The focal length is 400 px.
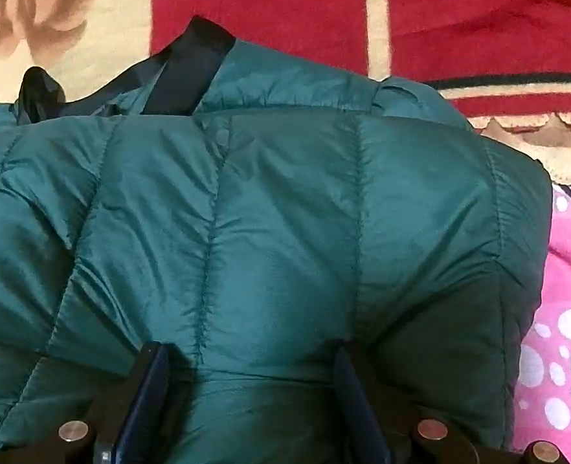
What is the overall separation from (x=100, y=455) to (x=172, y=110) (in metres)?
0.180

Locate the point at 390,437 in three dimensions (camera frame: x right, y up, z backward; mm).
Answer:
(22, -41, -71)

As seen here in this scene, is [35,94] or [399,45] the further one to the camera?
[35,94]

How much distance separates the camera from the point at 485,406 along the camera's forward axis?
0.092 metres

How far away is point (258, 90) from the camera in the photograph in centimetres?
19.4

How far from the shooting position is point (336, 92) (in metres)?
0.186

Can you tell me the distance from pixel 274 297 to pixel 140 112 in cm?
14.9

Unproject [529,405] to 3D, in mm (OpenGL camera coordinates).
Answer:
(101, -68, -129)

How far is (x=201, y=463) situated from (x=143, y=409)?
0.84 inches

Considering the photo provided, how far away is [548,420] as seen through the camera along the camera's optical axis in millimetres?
121

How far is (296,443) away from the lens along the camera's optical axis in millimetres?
92

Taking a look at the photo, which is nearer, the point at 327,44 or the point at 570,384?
the point at 570,384

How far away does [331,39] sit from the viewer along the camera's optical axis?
8.05 inches

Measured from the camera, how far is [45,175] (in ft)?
0.461

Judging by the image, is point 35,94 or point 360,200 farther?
point 35,94

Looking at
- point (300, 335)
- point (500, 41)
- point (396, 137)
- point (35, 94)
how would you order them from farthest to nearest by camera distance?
point (35, 94) → point (500, 41) → point (396, 137) → point (300, 335)

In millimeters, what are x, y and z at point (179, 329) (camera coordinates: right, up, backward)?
(-32, -29, -114)

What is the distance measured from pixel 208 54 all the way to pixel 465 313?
176 mm

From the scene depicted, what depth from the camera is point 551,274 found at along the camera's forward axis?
17.7 centimetres

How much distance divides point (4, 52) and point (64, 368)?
1.019ft

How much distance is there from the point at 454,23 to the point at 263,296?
17.8 cm

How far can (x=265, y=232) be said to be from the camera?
0.119 metres

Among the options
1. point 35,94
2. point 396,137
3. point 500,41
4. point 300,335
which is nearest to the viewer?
point 300,335
